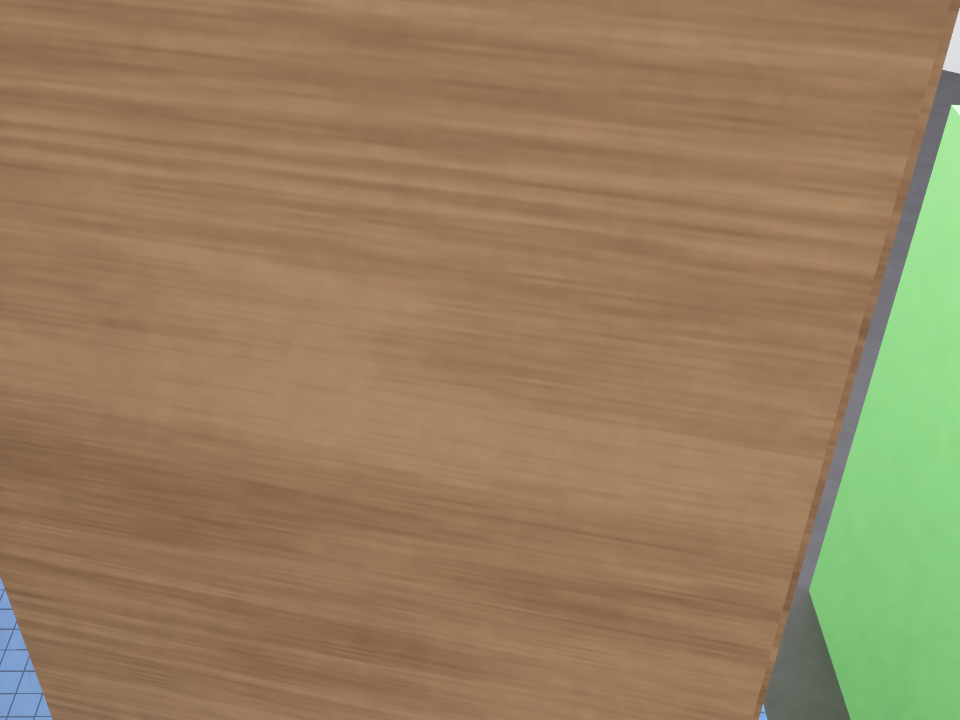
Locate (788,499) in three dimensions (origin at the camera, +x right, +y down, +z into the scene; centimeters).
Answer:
(8.0, 3.6, 29.1)

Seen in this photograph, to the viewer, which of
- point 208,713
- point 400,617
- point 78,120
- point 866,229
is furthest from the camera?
point 208,713

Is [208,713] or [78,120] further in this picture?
[208,713]

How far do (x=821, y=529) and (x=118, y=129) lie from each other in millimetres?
1710

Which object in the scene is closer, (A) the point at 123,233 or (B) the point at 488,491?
(A) the point at 123,233

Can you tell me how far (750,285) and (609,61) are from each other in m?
0.06

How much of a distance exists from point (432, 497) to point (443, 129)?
116 millimetres

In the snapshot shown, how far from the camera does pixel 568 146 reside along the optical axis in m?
0.24

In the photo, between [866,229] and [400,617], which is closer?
[866,229]

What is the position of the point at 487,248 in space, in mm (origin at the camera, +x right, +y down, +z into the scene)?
(2, -26, 266)

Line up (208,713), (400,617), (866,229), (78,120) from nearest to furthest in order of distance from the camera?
1. (866,229)
2. (78,120)
3. (400,617)
4. (208,713)

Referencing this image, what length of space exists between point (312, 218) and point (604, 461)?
3.92 inches

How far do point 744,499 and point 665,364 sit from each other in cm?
4.8

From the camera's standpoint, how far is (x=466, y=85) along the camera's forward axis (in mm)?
242

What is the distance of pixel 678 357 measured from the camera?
272 millimetres

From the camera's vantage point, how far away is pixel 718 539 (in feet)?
1.00

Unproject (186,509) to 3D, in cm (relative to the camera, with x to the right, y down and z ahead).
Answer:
(-9.1, 4.7, 34.9)

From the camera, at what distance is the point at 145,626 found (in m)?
0.39

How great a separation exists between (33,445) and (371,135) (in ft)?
0.54

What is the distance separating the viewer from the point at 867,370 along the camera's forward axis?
2.15m

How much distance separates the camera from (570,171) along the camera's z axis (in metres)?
0.25

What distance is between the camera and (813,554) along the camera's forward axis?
69.89 inches

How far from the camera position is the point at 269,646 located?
1.254ft
